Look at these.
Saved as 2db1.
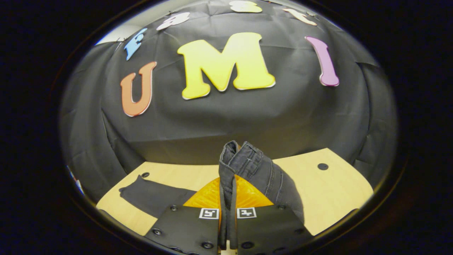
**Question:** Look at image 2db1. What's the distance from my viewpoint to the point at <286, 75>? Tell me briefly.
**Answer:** Looks like 33.0 cm.

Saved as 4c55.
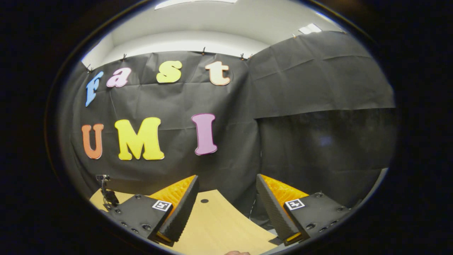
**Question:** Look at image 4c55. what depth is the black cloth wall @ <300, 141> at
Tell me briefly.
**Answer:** Looks like 62.8 cm.

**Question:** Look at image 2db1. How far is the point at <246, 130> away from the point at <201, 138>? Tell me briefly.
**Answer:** About 18.4 cm.

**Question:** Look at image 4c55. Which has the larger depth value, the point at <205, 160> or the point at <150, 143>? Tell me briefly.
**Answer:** The farther one is the point at <205, 160>.

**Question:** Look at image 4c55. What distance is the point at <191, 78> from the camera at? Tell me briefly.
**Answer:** Close to 78.6 cm.

